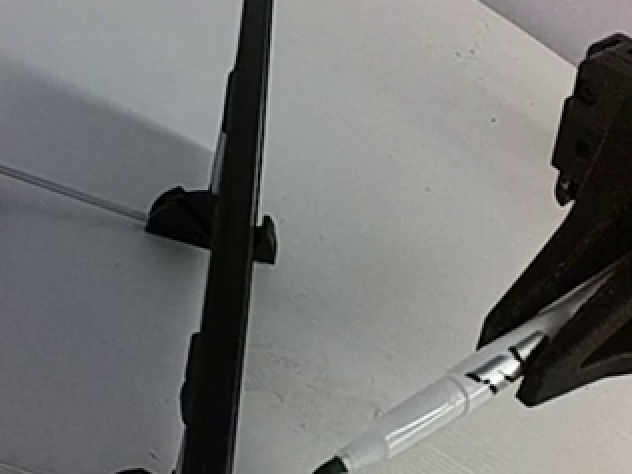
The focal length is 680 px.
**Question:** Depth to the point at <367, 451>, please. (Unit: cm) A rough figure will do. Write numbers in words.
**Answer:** Thirteen centimetres.

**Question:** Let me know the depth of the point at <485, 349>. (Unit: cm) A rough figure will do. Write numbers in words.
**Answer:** Fourteen centimetres.

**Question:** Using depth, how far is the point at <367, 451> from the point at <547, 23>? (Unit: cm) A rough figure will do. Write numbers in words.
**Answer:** Seventy-five centimetres.

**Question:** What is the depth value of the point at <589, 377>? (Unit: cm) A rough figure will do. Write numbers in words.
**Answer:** Sixteen centimetres.

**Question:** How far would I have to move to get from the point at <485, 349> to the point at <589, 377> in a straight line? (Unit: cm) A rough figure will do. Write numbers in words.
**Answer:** Four centimetres.

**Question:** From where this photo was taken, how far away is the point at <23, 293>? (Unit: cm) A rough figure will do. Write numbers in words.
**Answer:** Thirty-one centimetres.

